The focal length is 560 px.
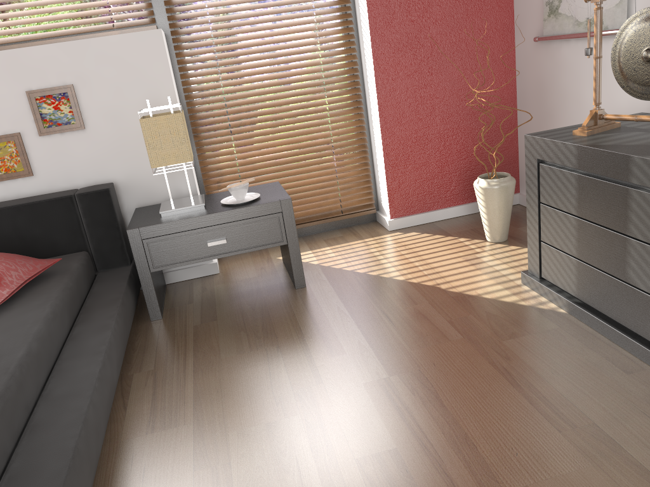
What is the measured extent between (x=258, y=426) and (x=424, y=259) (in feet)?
4.35

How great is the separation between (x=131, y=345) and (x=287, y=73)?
63.3 inches

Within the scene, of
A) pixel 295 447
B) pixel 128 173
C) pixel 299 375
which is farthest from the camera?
pixel 128 173

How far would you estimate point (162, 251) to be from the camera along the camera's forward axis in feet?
7.84

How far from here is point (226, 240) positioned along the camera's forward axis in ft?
8.00

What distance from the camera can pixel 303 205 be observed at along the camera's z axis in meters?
3.23

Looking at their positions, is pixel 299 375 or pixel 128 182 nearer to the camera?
pixel 299 375

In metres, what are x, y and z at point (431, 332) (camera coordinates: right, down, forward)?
(0.38, 0.32, 2.02)

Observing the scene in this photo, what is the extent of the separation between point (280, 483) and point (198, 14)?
2297 mm

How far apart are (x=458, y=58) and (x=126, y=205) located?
1.87 meters

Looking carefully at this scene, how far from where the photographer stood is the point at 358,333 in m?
2.09

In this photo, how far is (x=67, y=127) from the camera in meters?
2.56

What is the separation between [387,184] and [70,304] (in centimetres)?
172

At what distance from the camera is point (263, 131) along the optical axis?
10.0 feet

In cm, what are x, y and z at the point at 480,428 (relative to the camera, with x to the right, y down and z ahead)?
(42, 49, 150)

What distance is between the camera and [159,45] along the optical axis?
256cm

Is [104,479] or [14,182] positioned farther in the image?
[14,182]

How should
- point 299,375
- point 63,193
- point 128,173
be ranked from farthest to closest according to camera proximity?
point 128,173 > point 63,193 > point 299,375

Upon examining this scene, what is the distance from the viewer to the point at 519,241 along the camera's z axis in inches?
108

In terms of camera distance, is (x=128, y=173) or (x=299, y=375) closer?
(x=299, y=375)

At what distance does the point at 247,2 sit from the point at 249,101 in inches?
19.2

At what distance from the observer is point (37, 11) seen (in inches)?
105

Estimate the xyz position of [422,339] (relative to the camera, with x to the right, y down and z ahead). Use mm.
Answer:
(343, 338, 1981)
